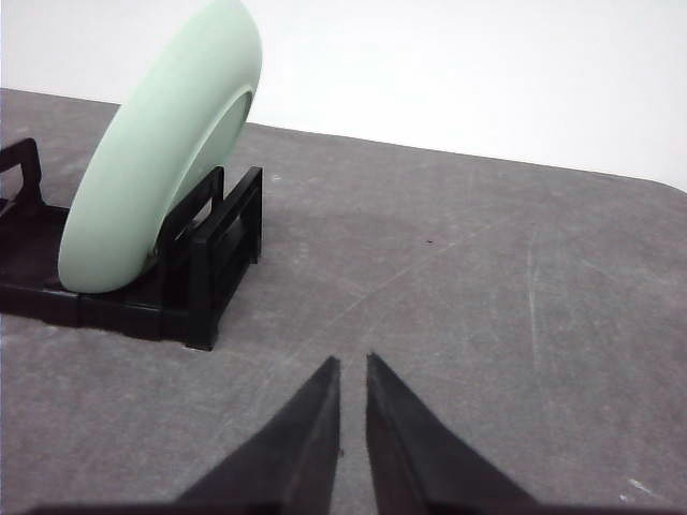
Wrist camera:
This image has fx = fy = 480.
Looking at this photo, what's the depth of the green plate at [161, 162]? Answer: Close to 0.228 meters.
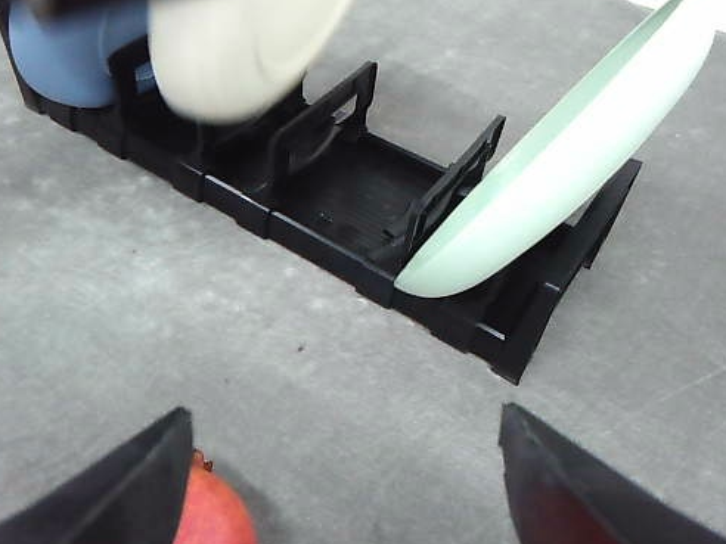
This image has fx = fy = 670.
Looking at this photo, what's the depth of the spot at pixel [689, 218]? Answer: Close to 0.463 meters.
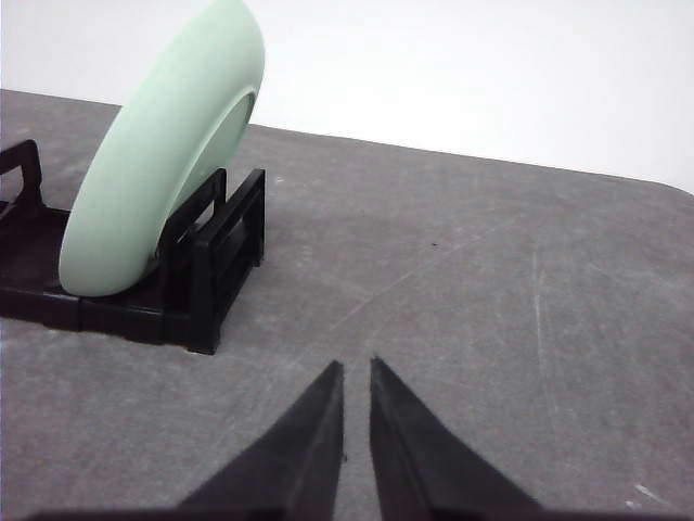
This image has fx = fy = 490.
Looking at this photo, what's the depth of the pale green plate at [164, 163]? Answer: Close to 0.229 meters.
